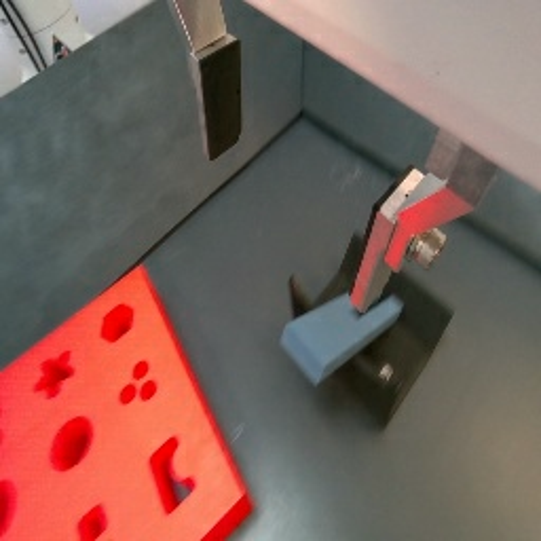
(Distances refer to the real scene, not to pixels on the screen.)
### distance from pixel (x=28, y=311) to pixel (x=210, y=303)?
8.8 inches.

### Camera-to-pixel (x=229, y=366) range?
14.5 inches.

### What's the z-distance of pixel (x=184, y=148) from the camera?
18.5 inches.

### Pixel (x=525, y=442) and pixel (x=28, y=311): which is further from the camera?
Pixel (x=28, y=311).

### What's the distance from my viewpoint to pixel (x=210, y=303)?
16.2 inches.

